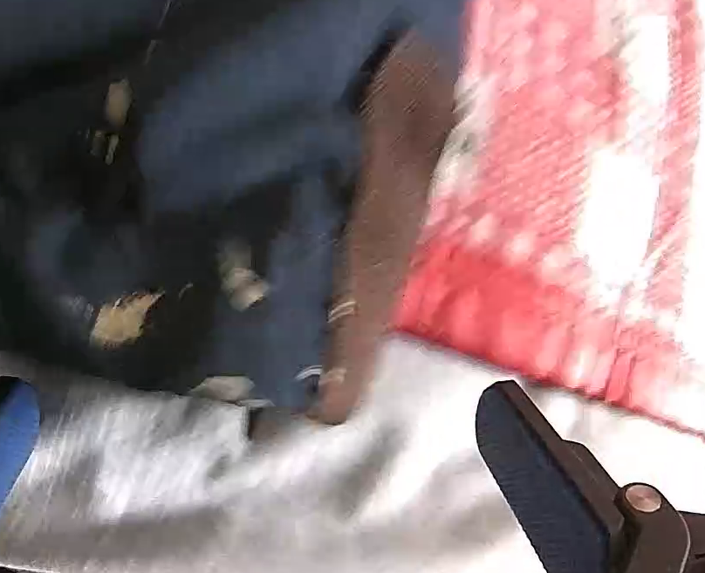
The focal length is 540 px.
Of the spot at pixel (495, 399) and the red patterned blanket at (626, 93), the one farther from the camera is the red patterned blanket at (626, 93).
Measured in 3D, the distance from the red patterned blanket at (626, 93) to the spot at pixel (565, 336) is 10.2 cm.
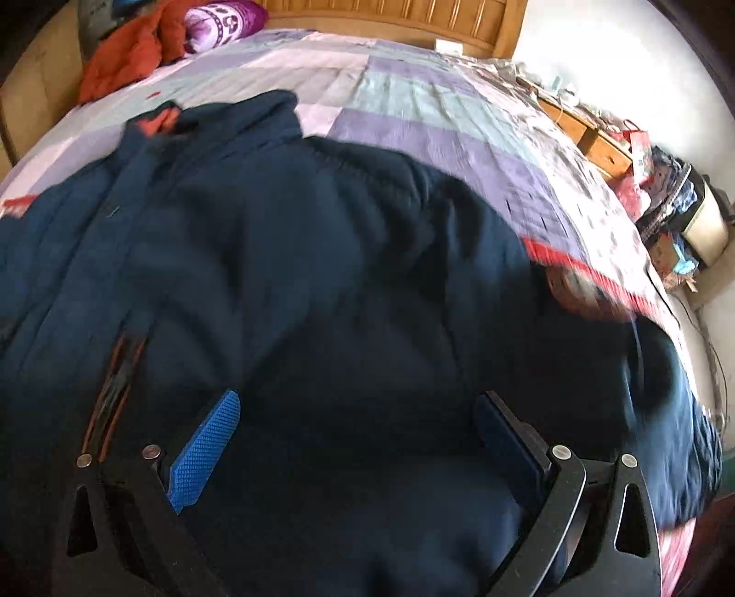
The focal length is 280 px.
Of the spot at pixel (582, 187) and the spot at pixel (263, 363), the one farther from the camera is the spot at pixel (582, 187).
Measured in 3D, the distance from the spot at pixel (263, 363) to the spot at pixel (515, 184) is 36.2 cm.
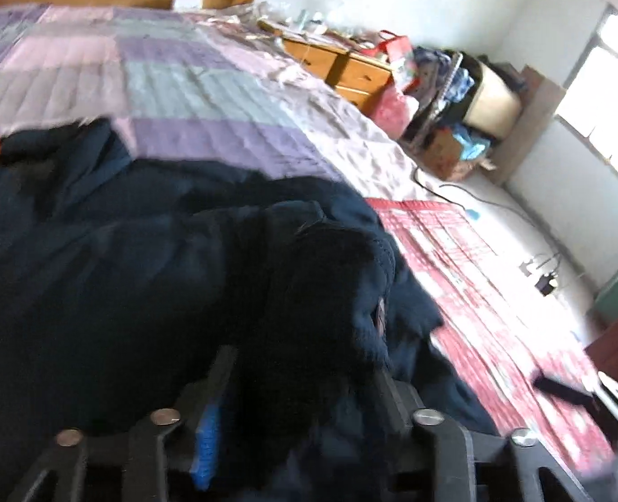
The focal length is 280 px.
Of the spot at pixel (173, 413) and the spot at pixel (272, 391), the one farther from the camera is the spot at pixel (272, 391).
Measured in 3D, the distance from the spot at pixel (272, 391) to the spot at pixel (298, 335) is 2.4 cm.
